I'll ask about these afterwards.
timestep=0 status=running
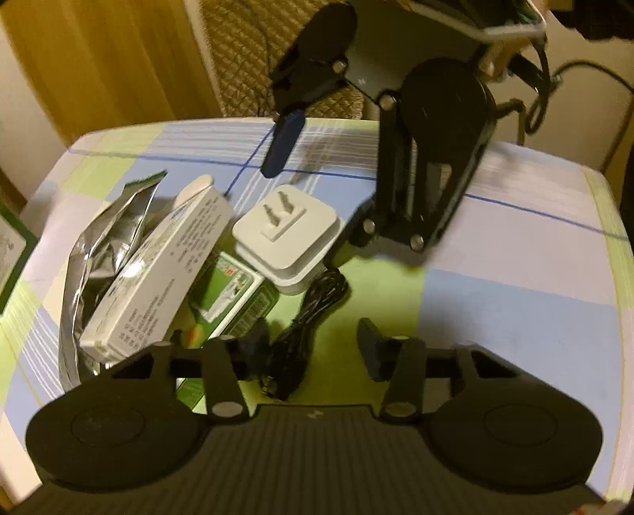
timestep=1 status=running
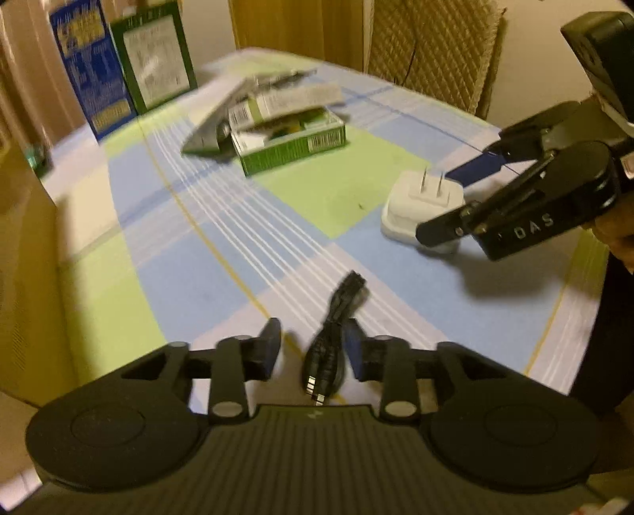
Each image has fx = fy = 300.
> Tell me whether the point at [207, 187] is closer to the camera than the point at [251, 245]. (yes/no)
no
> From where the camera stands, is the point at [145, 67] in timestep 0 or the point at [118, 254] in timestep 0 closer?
point at [118, 254] in timestep 0
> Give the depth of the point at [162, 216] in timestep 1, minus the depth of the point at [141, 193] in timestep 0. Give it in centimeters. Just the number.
8.8
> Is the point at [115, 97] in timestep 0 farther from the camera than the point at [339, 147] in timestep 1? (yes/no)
yes
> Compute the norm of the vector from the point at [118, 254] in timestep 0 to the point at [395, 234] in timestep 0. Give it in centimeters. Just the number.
17.2
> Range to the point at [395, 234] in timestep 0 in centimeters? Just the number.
13.8
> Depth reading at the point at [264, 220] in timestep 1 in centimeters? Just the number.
24.8
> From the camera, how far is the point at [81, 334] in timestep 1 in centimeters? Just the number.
18.6
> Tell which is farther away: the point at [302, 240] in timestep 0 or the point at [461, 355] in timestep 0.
point at [302, 240] in timestep 0
